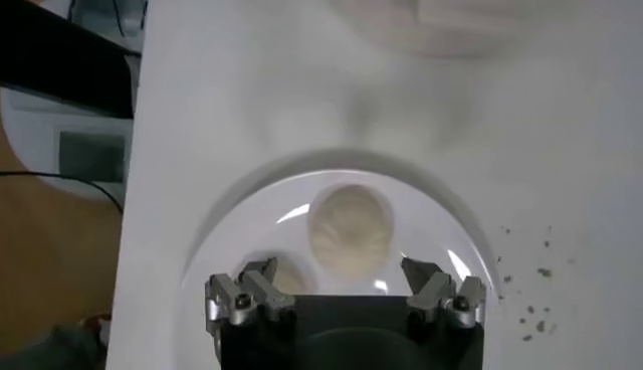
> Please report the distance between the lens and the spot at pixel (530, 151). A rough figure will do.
The photo places the spot at pixel (530, 151) at a depth of 348 mm.
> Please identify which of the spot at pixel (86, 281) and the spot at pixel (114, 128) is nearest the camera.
Looking at the spot at pixel (86, 281) and the spot at pixel (114, 128), what sits nearer the lens is the spot at pixel (114, 128).
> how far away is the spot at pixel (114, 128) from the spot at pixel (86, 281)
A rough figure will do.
Measured point to point, the spot at pixel (86, 281) and the spot at pixel (114, 128) are 561 mm apart.
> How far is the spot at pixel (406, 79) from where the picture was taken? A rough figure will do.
In this image, the depth of the spot at pixel (406, 79) is roughly 350 mm.
